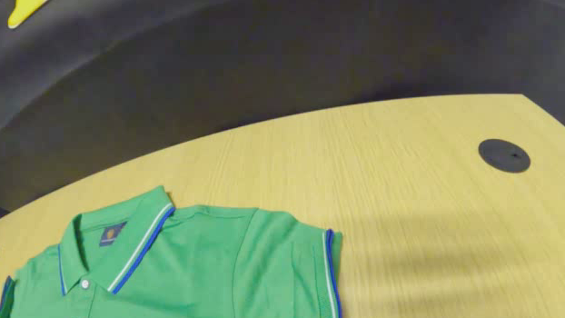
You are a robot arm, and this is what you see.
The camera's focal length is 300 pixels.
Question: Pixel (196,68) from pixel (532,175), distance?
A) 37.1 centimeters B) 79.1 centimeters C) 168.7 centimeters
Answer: A)

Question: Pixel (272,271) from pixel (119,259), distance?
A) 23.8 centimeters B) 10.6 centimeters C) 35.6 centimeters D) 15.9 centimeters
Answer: D)

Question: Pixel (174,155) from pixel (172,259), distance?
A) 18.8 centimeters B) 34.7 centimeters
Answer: A)

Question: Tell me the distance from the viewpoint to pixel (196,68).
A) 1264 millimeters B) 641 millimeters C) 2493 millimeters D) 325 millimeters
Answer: D)

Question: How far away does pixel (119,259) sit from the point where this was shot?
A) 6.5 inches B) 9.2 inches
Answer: B)

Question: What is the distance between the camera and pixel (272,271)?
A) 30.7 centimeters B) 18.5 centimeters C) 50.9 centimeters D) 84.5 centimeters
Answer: B)

